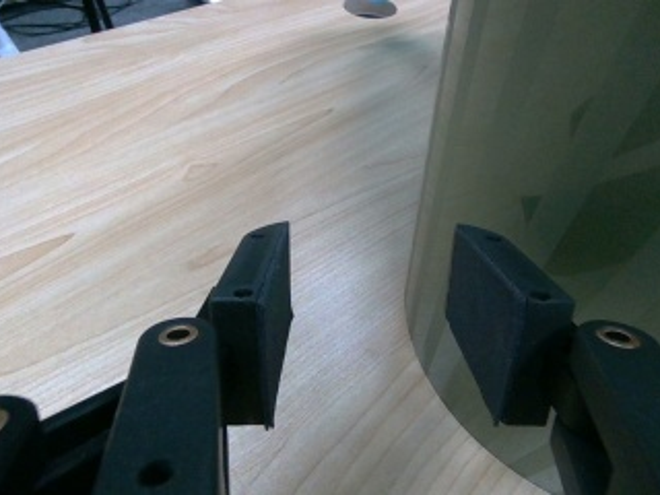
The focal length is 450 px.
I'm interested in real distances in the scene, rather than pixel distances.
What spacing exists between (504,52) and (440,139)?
4.1 centimetres

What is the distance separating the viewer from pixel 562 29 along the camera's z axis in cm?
7.4

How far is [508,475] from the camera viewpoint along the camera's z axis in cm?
16.1

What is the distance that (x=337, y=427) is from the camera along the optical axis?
6.65 inches

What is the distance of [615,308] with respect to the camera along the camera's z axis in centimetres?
9.1

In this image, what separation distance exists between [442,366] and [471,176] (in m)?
0.088

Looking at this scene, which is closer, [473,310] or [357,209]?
[473,310]

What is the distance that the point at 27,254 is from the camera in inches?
8.33

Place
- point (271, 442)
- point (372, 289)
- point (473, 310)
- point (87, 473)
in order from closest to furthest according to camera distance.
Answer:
point (87, 473)
point (473, 310)
point (271, 442)
point (372, 289)

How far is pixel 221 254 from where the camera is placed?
21.8 cm

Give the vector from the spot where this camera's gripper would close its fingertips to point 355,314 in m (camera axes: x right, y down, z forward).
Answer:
(0.002, 0.022, 0.087)

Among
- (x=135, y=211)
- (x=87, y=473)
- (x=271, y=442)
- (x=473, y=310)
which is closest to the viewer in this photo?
(x=87, y=473)

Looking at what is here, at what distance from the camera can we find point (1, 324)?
0.188 meters

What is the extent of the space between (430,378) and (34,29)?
1.903m

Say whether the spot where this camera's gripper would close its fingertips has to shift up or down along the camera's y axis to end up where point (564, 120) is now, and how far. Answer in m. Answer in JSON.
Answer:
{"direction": "up", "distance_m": 0.031}

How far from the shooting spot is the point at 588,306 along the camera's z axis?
0.095m

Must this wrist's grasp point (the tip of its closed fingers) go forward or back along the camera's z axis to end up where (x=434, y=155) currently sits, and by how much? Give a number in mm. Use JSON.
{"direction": "forward", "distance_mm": 21}

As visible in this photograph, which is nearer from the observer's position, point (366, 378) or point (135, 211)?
point (366, 378)

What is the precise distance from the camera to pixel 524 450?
147 mm

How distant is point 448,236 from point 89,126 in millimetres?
243

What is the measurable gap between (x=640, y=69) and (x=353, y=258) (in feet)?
0.526

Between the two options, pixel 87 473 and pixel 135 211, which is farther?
pixel 135 211

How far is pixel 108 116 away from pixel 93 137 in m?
0.021

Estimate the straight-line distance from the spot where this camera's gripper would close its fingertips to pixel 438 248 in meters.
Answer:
0.042

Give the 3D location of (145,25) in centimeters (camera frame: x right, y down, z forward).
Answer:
(-15.1, -18.1, 36.4)

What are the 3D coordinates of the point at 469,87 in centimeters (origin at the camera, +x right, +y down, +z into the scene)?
(3.1, -3.5, 9.8)

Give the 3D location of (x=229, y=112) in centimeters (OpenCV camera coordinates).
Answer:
(-6.5, -8.8, 29.3)
